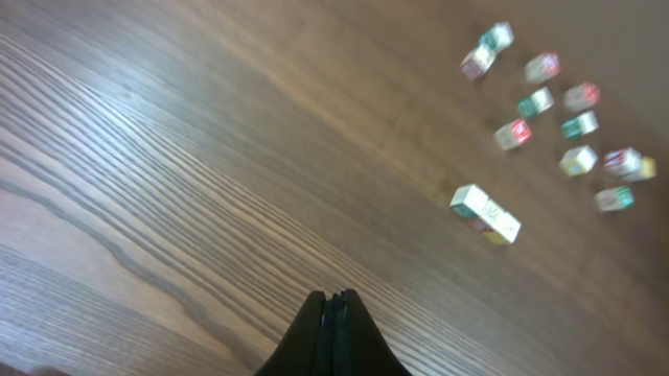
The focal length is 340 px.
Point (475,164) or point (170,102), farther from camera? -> Point (475,164)
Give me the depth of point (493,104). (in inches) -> 19.6 in
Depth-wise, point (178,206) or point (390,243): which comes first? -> Point (178,206)
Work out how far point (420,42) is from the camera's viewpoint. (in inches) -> 18.7 in
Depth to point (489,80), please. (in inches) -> 19.9 in
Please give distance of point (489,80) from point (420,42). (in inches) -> 4.9 in
